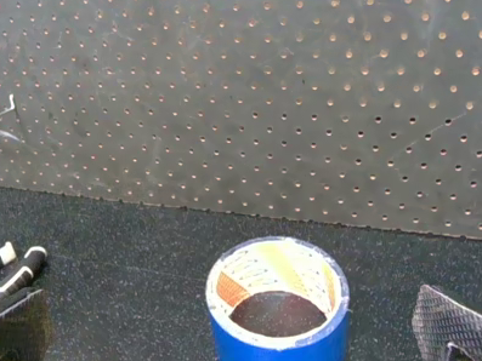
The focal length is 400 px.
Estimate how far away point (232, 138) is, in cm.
37.3
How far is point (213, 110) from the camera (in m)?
0.367
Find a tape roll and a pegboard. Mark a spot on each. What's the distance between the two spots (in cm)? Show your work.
Tape roll: at (276, 264), depth ≈ 29.3 cm
Pegboard: at (392, 99), depth ≈ 31.5 cm
Difference across the image ≈ 15.8 cm
Depth difference = 31.5 − 29.3 = 2.2 cm
Total distance = √(difference across the image² + depth difference²) = √(15.8² + 2.2²) = 16.0 cm
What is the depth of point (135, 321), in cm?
29.7
